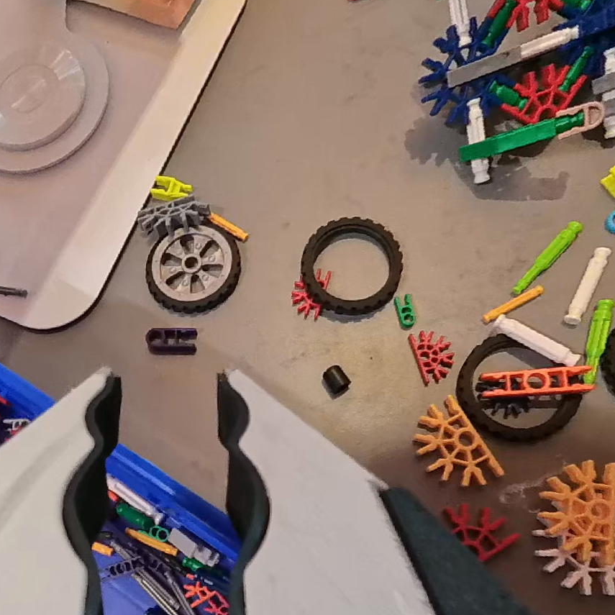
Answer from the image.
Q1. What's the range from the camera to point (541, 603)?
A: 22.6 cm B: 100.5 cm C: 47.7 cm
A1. A

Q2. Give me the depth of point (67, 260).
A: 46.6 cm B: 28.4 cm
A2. B

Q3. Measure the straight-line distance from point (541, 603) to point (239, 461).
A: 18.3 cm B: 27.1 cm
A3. A

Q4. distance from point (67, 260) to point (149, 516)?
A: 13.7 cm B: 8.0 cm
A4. A

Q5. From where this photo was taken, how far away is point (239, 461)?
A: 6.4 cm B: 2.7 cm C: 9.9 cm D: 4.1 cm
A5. C

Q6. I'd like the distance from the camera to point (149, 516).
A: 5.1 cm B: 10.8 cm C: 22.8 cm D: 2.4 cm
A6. C

